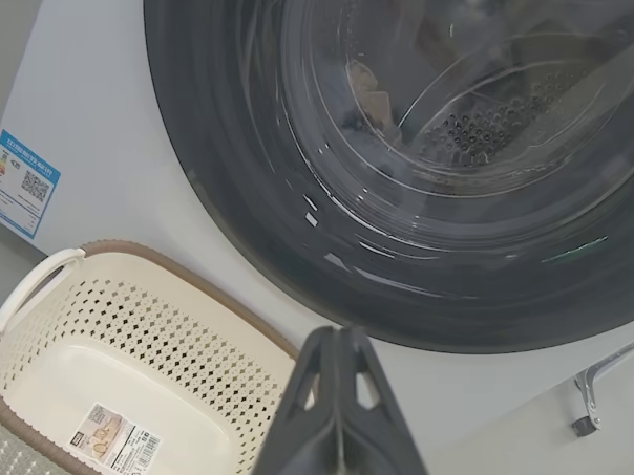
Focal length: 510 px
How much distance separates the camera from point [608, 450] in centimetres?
Approx. 125.3 cm.

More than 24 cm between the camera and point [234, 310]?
Yes.

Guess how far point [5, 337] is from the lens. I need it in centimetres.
Approx. 38.3 cm.

